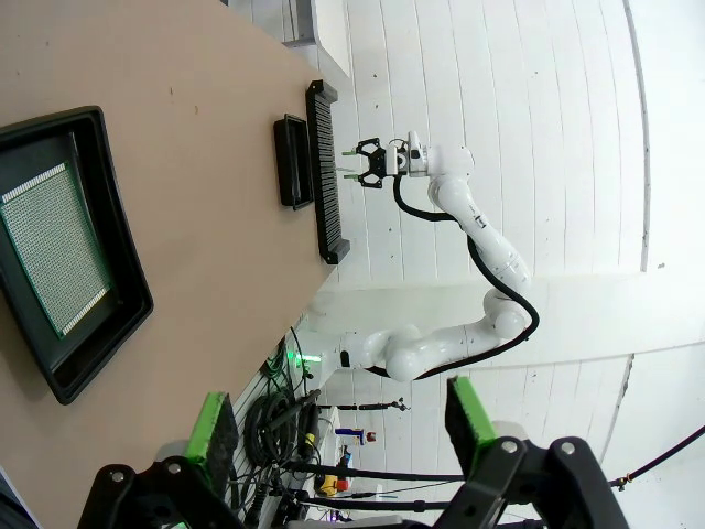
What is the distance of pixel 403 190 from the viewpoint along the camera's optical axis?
2.167 metres

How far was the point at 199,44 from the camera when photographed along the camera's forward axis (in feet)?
1.468

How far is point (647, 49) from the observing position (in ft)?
5.260

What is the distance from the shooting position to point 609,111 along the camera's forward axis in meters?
1.779

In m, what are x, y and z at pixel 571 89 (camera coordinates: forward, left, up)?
(1.810, -1.210, 0.991)

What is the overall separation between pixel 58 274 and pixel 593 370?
259.1cm

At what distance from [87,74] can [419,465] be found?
283.1cm

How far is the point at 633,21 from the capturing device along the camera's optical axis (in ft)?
5.181

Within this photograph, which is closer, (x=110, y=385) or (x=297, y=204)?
(x=110, y=385)

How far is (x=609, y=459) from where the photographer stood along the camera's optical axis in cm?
219.6

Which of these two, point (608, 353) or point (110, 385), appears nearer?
point (110, 385)

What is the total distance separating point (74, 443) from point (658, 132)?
8.667ft

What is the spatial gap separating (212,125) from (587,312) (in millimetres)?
2203

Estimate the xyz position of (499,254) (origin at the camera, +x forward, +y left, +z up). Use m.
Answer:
(1.005, -0.390, 0.041)

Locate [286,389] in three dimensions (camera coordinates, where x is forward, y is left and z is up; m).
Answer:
(1.121, 0.190, -0.350)

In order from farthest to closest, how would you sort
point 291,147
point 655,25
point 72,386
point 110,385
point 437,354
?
point 655,25
point 437,354
point 291,147
point 110,385
point 72,386

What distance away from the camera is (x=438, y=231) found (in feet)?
7.107

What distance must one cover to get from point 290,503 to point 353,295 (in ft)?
4.736

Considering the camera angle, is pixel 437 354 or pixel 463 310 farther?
pixel 463 310

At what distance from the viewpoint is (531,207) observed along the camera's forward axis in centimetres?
201.6

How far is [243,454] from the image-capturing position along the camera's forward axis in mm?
841

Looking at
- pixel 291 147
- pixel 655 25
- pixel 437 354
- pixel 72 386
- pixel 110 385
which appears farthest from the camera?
pixel 655 25

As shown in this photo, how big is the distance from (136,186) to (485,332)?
3.295 feet
